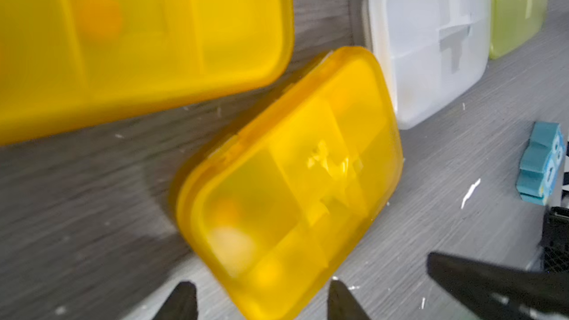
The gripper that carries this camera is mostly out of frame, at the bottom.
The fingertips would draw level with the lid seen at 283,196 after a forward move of 1.1 cm.
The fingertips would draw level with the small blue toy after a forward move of 18.8 cm.
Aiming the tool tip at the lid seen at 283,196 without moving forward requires 0.9 cm to the right and 3.1 cm up.
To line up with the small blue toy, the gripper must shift right.
